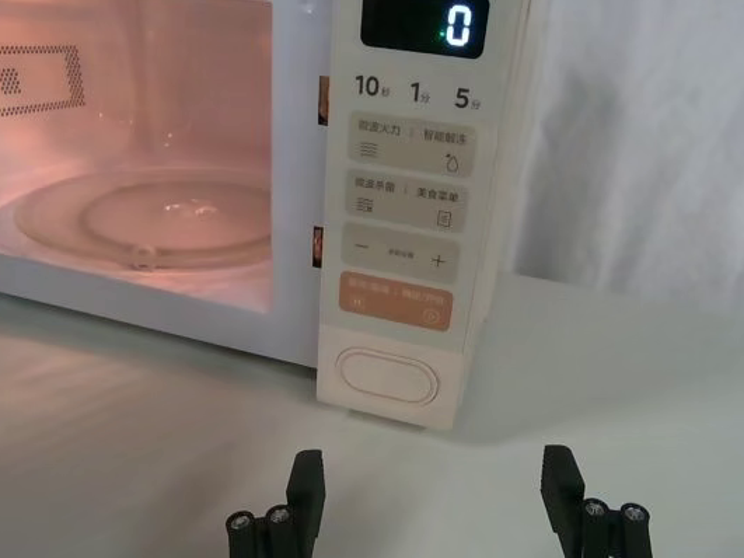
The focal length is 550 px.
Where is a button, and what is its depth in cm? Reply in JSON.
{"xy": [387, 375], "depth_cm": 30.3}
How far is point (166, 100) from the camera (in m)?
0.609
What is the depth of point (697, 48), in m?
0.519
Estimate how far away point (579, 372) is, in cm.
40.6
